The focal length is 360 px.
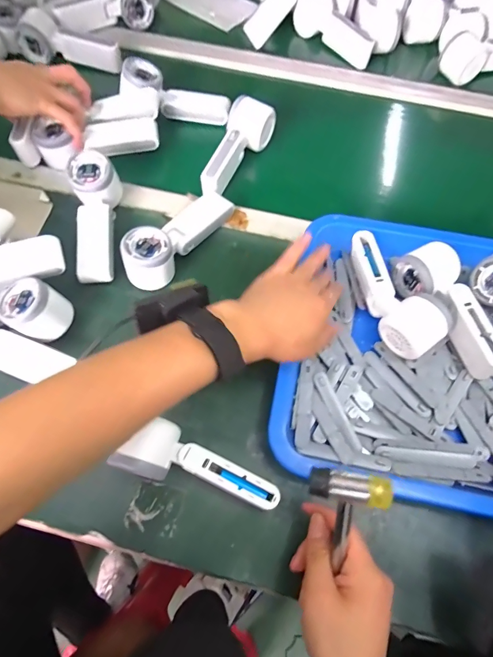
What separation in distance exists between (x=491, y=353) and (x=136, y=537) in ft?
1.33

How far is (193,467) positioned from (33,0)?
2.897ft

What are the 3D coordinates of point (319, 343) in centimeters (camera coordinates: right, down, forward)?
(7.6, 1.8, 38.1)

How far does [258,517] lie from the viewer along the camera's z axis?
0.35 meters

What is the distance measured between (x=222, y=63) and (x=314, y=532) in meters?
0.77

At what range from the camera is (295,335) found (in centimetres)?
33.1

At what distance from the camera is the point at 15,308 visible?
0.40 m

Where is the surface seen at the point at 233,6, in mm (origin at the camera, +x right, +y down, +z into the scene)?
(-28, -672, 841)

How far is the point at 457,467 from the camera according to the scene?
355mm

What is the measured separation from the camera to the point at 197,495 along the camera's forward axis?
0.36m

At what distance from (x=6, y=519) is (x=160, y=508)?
0.17 meters

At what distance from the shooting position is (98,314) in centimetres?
48.0

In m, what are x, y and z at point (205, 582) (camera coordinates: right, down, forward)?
(-0.062, 0.391, 0.518)

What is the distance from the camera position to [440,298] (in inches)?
16.65

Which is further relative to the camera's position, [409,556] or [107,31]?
[107,31]

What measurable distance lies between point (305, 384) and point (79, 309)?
31.2cm

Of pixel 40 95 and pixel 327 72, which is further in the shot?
pixel 327 72

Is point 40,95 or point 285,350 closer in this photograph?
point 285,350

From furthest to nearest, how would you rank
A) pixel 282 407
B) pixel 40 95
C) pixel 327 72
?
pixel 327 72
pixel 40 95
pixel 282 407

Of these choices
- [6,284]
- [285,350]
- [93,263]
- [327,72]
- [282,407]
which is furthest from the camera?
[327,72]

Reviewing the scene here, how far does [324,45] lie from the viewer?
739 millimetres

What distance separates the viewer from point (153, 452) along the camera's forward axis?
33.2 cm

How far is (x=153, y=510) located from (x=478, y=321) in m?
0.40
